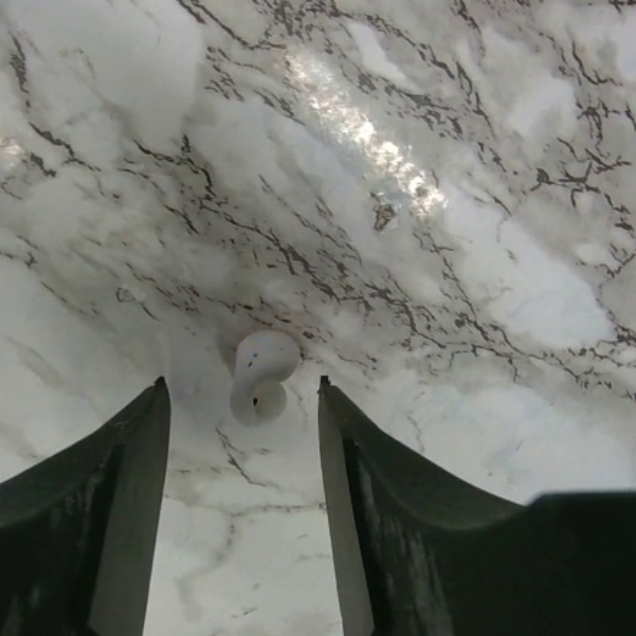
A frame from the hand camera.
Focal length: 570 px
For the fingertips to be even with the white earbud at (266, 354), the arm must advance 1.4 cm.
